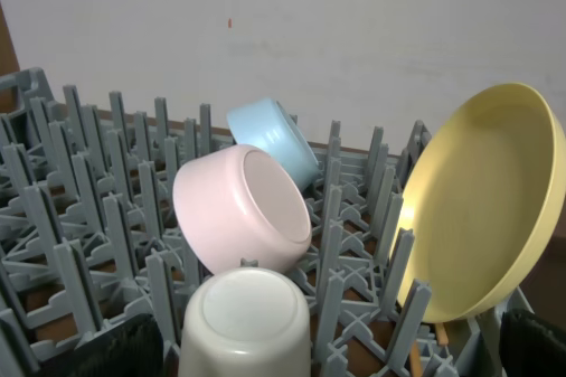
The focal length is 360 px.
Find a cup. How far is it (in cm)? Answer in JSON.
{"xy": [246, 335], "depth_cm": 15.7}
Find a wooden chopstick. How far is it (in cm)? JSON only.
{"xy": [416, 358], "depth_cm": 26.3}
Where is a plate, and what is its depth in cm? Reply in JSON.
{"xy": [487, 201], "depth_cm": 26.9}
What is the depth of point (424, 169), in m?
0.352
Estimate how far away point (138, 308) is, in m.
0.271
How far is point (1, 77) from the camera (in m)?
0.410
